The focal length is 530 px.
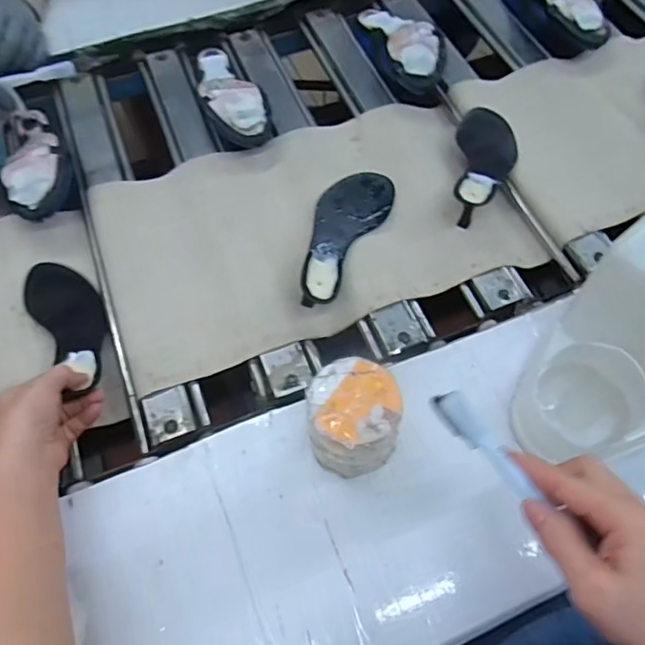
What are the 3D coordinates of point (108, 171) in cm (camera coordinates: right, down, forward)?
(-28.8, -20.3, 71.4)

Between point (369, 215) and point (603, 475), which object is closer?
point (603, 475)

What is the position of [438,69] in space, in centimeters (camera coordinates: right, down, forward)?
(16.2, -35.3, 74.0)

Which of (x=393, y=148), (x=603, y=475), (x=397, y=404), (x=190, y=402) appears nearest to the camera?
(x=603, y=475)

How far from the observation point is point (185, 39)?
833 millimetres

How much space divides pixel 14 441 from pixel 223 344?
23.0cm

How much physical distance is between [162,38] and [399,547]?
2.615 ft

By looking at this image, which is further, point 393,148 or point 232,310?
point 393,148

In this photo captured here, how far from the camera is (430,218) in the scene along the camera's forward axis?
2.205ft

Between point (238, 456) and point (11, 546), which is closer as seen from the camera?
point (11, 546)

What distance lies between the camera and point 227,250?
2.117 feet

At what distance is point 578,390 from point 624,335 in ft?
0.193

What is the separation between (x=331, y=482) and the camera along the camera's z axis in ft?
1.558

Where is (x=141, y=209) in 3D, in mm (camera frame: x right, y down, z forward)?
(-231, -144, 676)

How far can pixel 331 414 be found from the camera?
42.4cm

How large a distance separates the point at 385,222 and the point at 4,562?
509mm

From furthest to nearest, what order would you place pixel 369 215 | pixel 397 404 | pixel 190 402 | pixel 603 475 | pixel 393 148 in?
1. pixel 393 148
2. pixel 369 215
3. pixel 190 402
4. pixel 397 404
5. pixel 603 475

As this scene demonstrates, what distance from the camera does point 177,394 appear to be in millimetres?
561

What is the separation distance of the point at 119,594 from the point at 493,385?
1.252 feet

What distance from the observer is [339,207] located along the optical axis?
25.74 inches

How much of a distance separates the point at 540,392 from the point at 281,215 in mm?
374

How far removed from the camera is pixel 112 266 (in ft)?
2.094

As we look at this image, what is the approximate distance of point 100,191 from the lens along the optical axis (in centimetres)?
69.3
